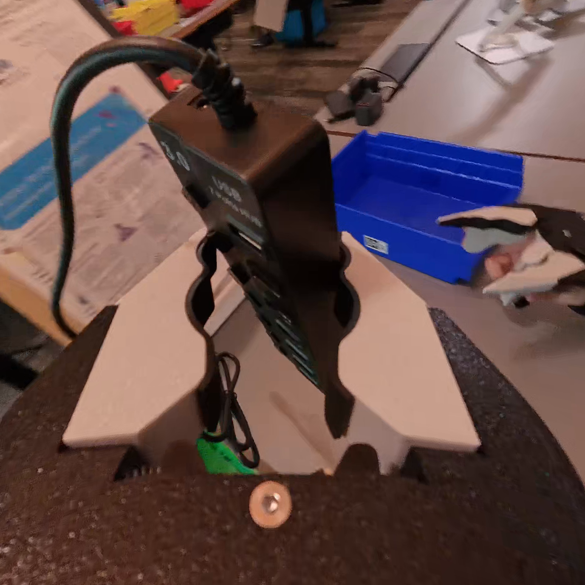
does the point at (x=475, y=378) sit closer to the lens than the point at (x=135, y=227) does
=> yes
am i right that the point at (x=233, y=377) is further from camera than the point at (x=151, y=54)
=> yes
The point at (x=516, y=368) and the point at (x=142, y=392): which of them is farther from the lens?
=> point at (x=516, y=368)
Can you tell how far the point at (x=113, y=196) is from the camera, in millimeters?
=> 400
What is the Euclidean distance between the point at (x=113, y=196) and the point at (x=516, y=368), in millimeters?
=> 551
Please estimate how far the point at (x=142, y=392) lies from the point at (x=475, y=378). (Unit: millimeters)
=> 71
